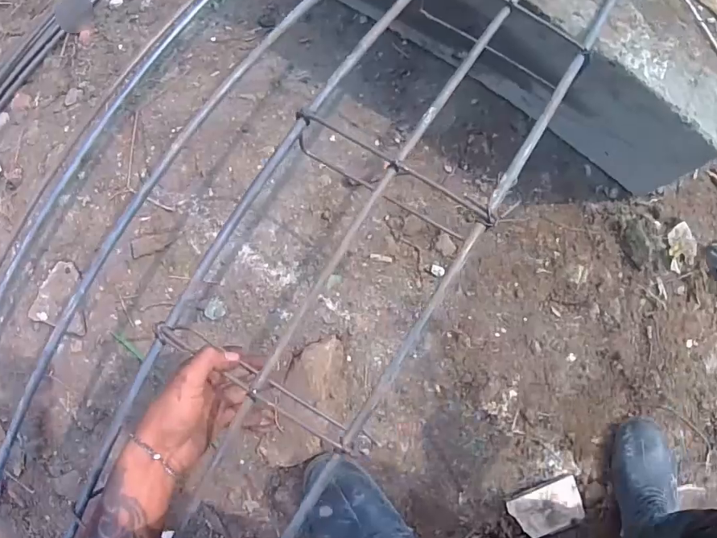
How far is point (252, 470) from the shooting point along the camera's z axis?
0.563m

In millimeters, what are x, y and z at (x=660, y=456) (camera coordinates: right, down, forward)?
(413, 259, 556)

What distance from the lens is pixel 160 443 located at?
333 mm

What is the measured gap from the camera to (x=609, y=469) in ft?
1.963

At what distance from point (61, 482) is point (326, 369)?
0.423m

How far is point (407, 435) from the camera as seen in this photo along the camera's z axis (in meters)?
0.592

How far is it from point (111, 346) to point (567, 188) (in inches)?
25.45

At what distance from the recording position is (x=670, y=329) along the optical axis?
607 mm

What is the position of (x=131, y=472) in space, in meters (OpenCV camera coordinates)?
(-0.174, 0.147, 0.320)

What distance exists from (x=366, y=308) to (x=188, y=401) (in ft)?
0.981

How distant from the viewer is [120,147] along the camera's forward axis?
62.2 cm

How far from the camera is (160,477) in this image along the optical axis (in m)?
0.335

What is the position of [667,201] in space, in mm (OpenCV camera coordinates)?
(466, -111, 647)

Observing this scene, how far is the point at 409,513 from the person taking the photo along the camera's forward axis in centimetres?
57.0

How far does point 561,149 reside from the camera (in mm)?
638
